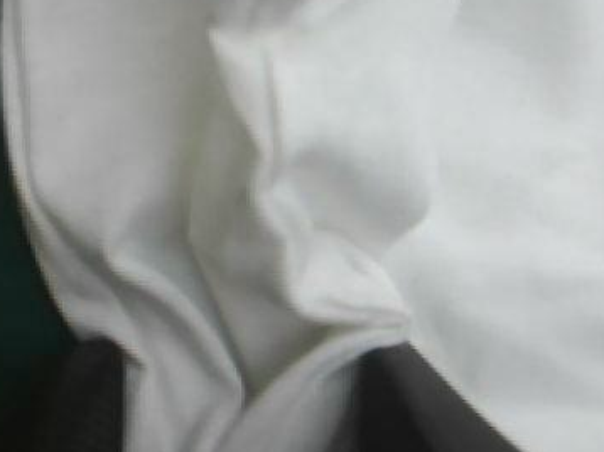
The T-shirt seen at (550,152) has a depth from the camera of 4.9 inches.
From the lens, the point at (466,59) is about 4.7 inches away.
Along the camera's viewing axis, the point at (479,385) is 5.0 inches out.
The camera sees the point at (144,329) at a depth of 4.3 inches.
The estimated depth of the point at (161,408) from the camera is 4.4 inches.
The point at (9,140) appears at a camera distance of 4.0 inches.
